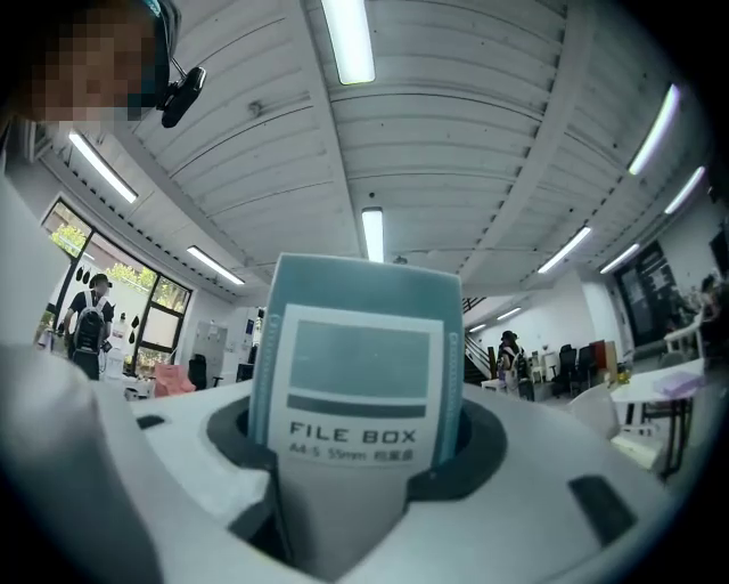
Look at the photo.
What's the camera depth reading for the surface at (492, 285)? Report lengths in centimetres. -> About 342 cm.
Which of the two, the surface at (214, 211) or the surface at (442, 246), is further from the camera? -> The surface at (442, 246).
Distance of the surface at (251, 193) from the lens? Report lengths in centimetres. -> About 160 cm.
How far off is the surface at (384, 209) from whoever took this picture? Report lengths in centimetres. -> About 188 cm.
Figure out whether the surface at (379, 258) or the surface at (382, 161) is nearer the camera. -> The surface at (382, 161).
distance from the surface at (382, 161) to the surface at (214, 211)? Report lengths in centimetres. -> About 211 cm.
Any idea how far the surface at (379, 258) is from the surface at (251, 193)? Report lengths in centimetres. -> About 171 cm.
